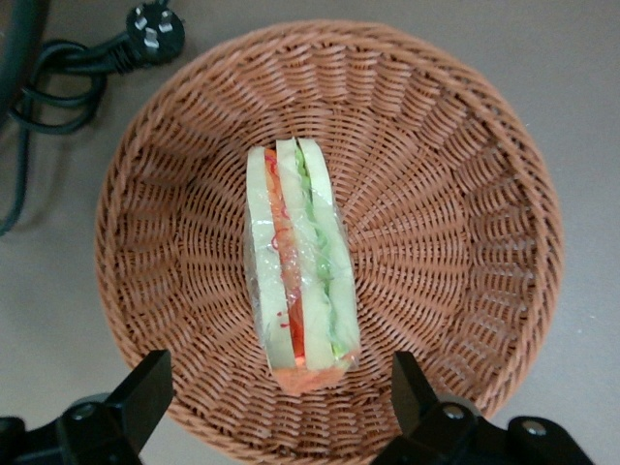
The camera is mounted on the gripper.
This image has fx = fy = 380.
Query: To place the black power plug @ (150,22) at the sandwich @ (297,266), which direction across the image would it travel, left or right? Answer in JSON.
Result: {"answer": "right"}
Query: In this photo, which way must the black power plug @ (150,22) travel vertically to reach the sandwich @ (297,266): up or down? Answer in JSON.
Result: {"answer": "down"}
